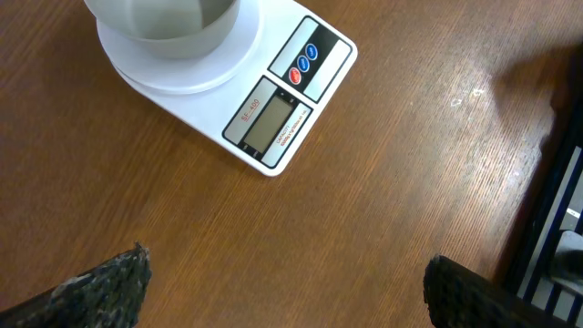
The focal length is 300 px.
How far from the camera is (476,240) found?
277 mm

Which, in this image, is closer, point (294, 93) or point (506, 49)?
point (294, 93)

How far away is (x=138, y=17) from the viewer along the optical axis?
249mm

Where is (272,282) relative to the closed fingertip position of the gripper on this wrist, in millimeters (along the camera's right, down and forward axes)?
(-16, 72, 168)

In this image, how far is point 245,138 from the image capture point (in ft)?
0.859

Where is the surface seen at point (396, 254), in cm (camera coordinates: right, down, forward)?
(9.7, 8.3, 27.2)

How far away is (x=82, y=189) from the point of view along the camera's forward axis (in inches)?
10.58

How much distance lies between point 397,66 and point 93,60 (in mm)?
303

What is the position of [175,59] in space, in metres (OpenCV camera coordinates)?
(-0.098, -0.088, 0.247)

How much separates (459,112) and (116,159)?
0.337 m

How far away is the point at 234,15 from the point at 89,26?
17.0 cm

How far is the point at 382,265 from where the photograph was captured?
10.63 inches

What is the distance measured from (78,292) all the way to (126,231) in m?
0.226

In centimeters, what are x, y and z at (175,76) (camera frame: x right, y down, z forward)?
(-9.8, -7.4, 24.9)

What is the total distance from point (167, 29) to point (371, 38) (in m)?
0.196

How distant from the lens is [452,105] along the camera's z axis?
29.7 centimetres

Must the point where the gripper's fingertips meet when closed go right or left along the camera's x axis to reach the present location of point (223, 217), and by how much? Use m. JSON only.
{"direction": "left", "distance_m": 0.061}

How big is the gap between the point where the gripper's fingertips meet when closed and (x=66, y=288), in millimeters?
58

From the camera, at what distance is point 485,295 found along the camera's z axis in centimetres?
7.1

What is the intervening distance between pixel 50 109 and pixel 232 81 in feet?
0.589

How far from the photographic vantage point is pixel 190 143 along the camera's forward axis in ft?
0.916

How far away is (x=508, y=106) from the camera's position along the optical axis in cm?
29.9

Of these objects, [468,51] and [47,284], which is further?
[468,51]

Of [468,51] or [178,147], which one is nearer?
[178,147]

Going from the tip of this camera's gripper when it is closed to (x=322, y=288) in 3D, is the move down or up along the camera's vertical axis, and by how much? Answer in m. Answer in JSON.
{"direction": "down", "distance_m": 0.077}
